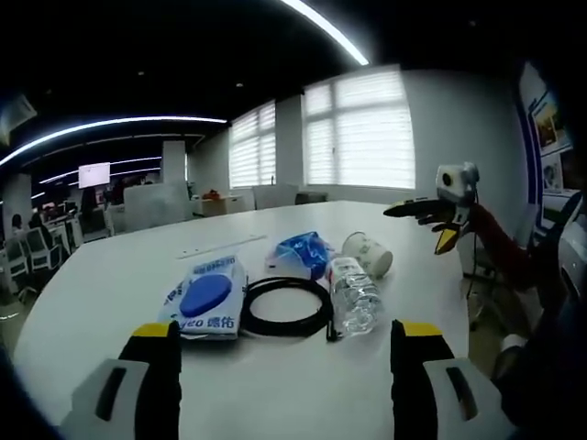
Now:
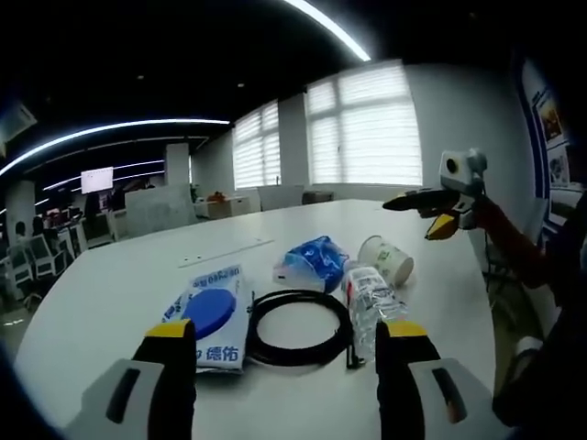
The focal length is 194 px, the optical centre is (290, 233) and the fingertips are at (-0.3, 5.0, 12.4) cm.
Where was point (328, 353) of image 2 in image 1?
[311, 327]
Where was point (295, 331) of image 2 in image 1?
[283, 310]
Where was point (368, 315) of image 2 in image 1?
[345, 296]
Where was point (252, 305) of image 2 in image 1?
[246, 287]
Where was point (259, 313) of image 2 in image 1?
[251, 296]
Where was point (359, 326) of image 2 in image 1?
[338, 306]
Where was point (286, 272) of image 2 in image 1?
[276, 262]
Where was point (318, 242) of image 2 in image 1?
[307, 236]
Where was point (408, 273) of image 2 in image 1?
[388, 266]
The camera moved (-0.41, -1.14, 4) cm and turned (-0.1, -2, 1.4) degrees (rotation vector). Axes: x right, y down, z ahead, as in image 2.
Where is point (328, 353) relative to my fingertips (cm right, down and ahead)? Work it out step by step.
In image 1: (311, 327)
Lens distortion: too large to triangulate
Depth by eye ≈ 16.1 cm
Right of the camera ≈ 3.8 cm
Down from the camera ≈ 11.8 cm
From the fingertips = (right, down, depth) - fingertips = (3.8, 11.8, 16.1) - (-0.3, 5.0, 12.4) = (4.1, 6.8, 3.7) cm
Between the fingers? no
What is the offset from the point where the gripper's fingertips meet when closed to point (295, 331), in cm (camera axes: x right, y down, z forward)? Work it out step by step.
In image 1: (283, 310)
Lens distortion: too large to triangulate
Depth by eye ≈ 20.7 cm
Right of the camera ≈ 0.6 cm
Down from the camera ≈ 11.5 cm
From the fingertips = (right, down, depth) - fingertips = (0.6, 11.5, 20.7) - (-0.3, 5.0, 12.4) = (0.9, 6.5, 8.3) cm
Between the fingers? no
